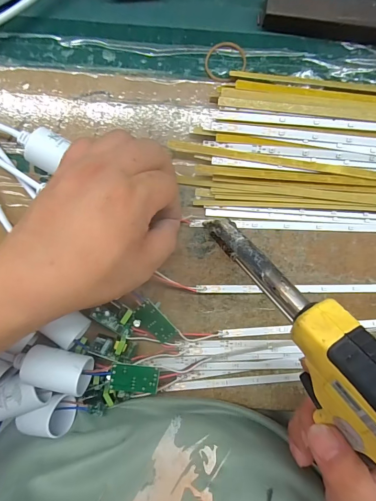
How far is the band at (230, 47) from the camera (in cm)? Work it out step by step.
Edges: (204, 62), (246, 62)
Physical span ≈ 3.3 cm
Span in the image = 246 - 204 = 42 px
Focal length ≈ 330 px
Depth = focal length * physical span / span in the image = 330 * 3.3 / 42 = 25.9 cm
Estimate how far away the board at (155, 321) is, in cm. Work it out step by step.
Edges: (138, 305), (173, 343)
Physical span ≈ 4.0 cm
Span in the image = sqrt((173 - 138)^2 + (343 - 305)^2) = 52 px
Depth = focal length * physical span / span in the image = 330 * 4.0 / 52 = 25.4 cm
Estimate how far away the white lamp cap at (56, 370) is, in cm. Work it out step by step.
Edges: (20, 362), (90, 379)
Physical span ≈ 5.1 cm
Span in the image = sqrt((90 - 20)^2 + (379 - 362)^2) = 72 px
Depth = focal length * physical span / span in the image = 330 * 5.1 / 72 = 23.4 cm
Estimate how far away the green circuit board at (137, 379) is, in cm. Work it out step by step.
Edges: (110, 377), (158, 381)
Physical span ≈ 3.6 cm
Span in the image = sqrt((158 - 110)^2 + (381 - 377)^2) = 48 px
Depth = focal length * physical span / span in the image = 330 * 3.6 / 48 = 24.8 cm
